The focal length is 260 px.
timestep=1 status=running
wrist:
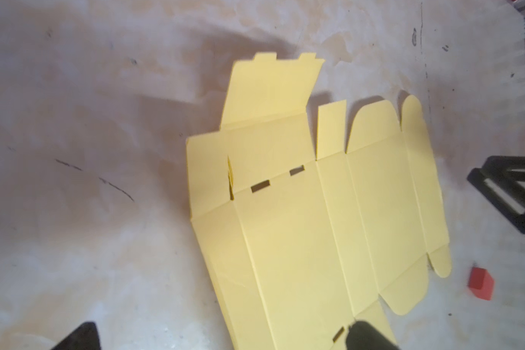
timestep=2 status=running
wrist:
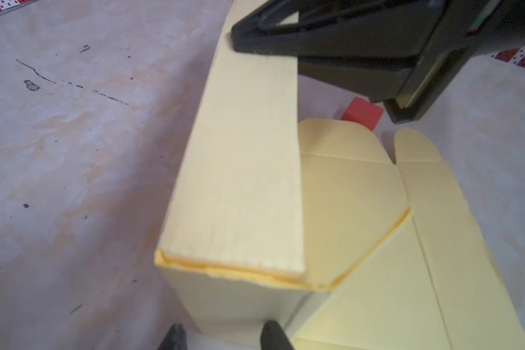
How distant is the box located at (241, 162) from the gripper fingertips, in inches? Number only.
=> 2.4
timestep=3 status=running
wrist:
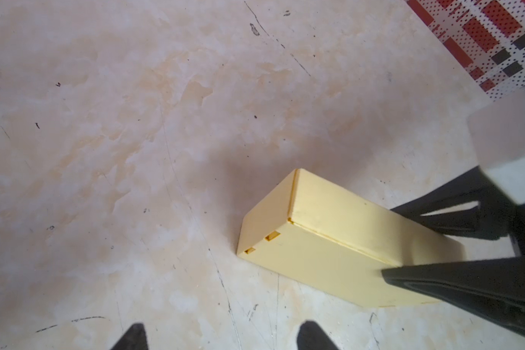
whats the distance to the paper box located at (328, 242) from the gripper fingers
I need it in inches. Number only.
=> 4.3
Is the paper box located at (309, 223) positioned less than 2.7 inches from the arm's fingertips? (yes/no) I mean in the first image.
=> No.
